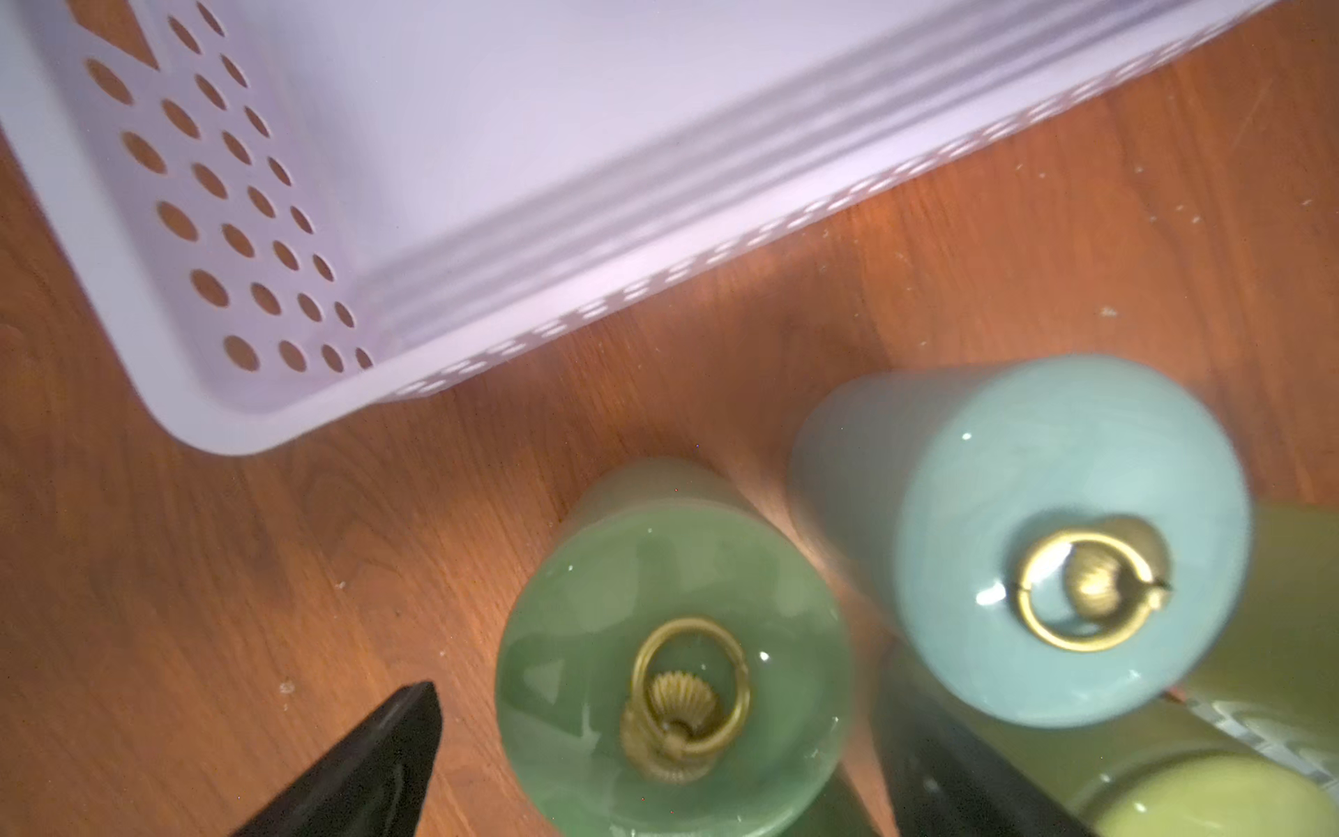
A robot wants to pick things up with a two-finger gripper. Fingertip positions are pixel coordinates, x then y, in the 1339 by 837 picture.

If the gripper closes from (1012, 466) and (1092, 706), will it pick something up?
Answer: Yes

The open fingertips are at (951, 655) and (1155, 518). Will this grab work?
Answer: No

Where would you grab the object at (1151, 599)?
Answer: [[1008, 500], [1151, 635]]

